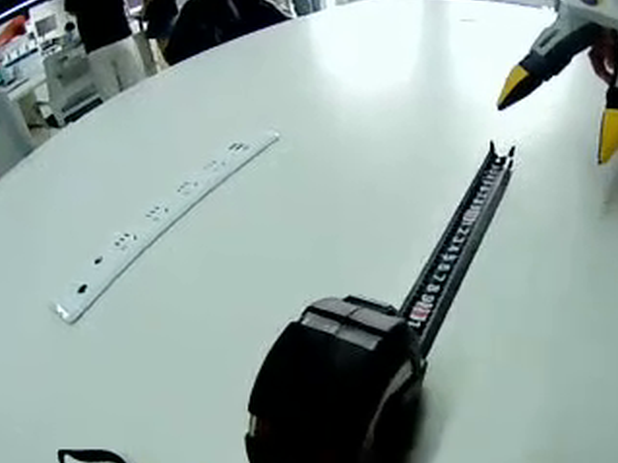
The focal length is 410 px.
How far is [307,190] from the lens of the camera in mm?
365

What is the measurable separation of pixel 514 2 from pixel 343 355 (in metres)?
3.621

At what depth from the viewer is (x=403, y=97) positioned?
0.523 m

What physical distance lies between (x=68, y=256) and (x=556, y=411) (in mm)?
430

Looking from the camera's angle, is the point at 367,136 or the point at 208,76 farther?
the point at 208,76

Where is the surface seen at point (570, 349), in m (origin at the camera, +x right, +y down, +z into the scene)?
(0.149, 0.066, 0.193)

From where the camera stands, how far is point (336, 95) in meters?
0.556

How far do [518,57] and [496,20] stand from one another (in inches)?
20.78

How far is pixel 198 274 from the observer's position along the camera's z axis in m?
0.301

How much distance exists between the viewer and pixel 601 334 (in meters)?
0.195

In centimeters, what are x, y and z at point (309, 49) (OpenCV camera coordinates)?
(-2.0, -40.0, 84.2)

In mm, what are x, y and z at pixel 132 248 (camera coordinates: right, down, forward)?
(-160, 10, 345)

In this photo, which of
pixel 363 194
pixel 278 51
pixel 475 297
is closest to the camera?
pixel 475 297

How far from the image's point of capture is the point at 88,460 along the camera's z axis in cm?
17.8

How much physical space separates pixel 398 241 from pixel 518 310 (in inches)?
3.99

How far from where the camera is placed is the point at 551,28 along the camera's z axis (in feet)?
0.996

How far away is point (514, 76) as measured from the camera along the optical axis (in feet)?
1.073

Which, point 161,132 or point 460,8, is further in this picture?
point 460,8

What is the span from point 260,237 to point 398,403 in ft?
0.632

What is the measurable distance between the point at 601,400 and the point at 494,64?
64.4 cm

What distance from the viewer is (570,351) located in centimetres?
19.1

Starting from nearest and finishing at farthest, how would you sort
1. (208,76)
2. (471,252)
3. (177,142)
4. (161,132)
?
(471,252) → (177,142) → (161,132) → (208,76)

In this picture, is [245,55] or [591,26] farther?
[245,55]
